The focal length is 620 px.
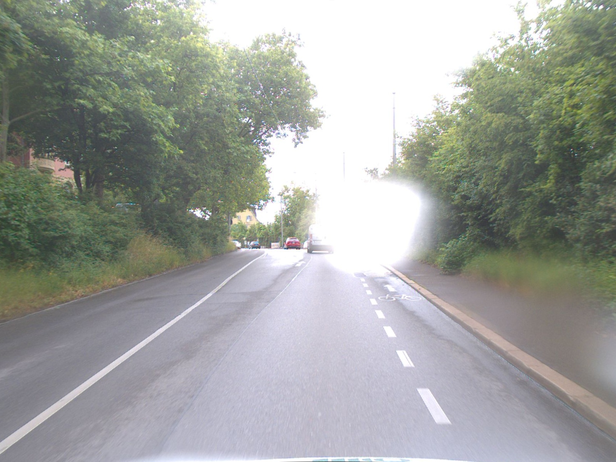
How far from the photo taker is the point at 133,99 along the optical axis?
72.1 feet

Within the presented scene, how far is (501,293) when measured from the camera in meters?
13.7

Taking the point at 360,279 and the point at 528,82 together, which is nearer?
the point at 528,82

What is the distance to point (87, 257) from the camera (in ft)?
59.9

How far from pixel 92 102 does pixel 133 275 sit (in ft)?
19.4

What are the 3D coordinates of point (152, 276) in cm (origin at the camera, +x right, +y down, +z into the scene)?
(-589, 163, 2376)

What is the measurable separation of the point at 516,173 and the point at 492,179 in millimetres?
1204

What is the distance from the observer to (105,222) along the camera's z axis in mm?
19816

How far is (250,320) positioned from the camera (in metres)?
10.7

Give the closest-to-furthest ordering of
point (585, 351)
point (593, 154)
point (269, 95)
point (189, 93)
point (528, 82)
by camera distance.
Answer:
point (585, 351), point (593, 154), point (528, 82), point (189, 93), point (269, 95)

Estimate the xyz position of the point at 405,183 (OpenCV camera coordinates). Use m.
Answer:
(5.02, -2.31, 31.81)

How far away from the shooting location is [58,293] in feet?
49.6

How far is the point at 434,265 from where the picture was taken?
24268 mm

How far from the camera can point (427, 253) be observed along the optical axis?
26.9 meters

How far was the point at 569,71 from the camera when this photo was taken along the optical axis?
1073 cm

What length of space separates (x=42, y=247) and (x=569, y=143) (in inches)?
492

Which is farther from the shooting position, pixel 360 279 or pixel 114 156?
pixel 114 156

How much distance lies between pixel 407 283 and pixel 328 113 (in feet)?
93.5

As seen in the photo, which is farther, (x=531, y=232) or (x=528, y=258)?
(x=528, y=258)

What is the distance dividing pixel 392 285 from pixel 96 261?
8809 millimetres

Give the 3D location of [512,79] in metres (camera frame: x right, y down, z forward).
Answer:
(5.53, -3.90, 16.63)

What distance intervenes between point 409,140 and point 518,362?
21405mm

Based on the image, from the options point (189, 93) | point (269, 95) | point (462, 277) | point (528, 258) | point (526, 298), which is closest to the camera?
point (526, 298)
